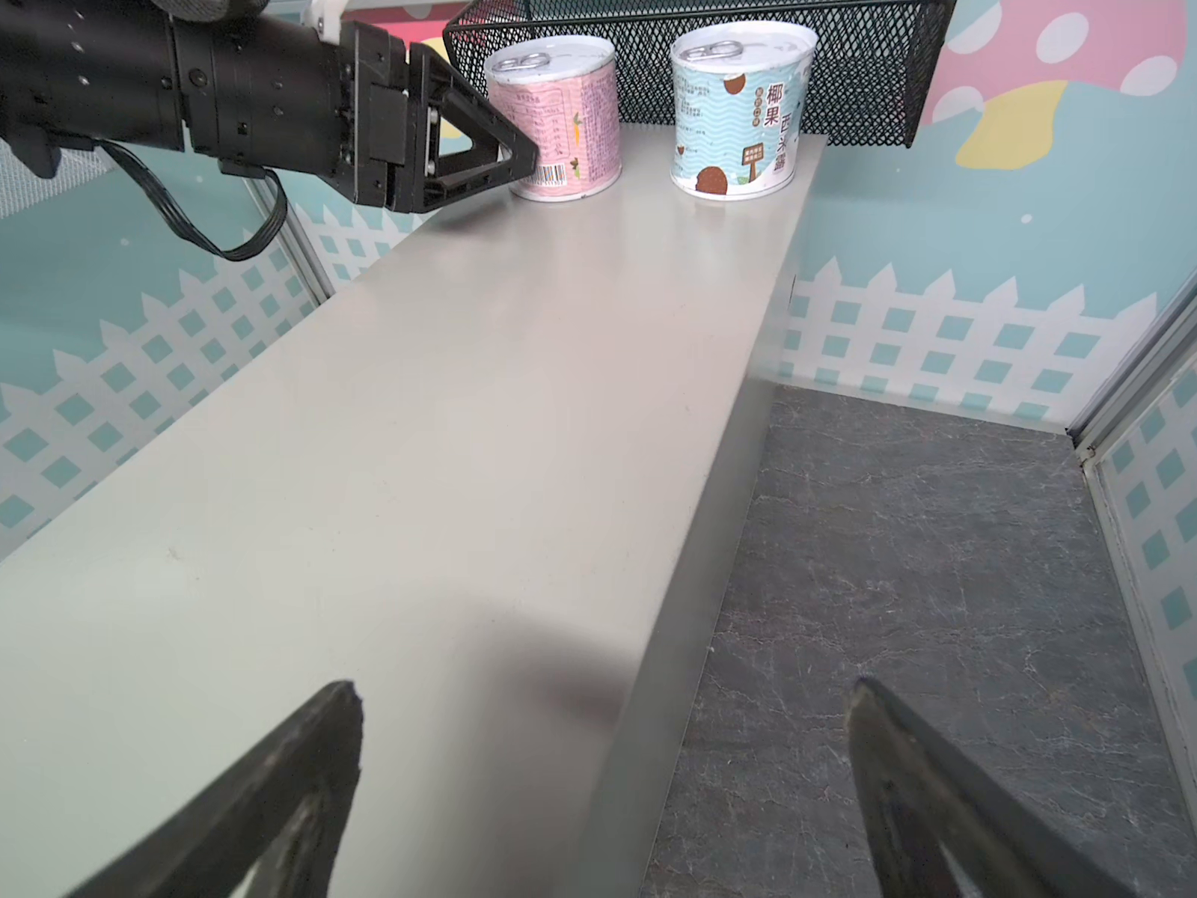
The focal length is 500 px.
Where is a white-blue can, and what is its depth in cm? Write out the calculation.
Position in the image: (742, 63)
Endpoints: (675, 110), (801, 110)
Size in the image = 801 − 675 = 126 px
Physical size ≈ 6.5 cm
Depth = focal length × physical size ÷ size in the image = 500 × 6.5 ÷ 126 = 25.8 cm
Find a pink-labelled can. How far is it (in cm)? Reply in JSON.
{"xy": [552, 76], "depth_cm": 26.5}
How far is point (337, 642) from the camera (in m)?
0.14
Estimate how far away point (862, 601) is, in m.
0.49
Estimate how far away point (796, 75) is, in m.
0.25
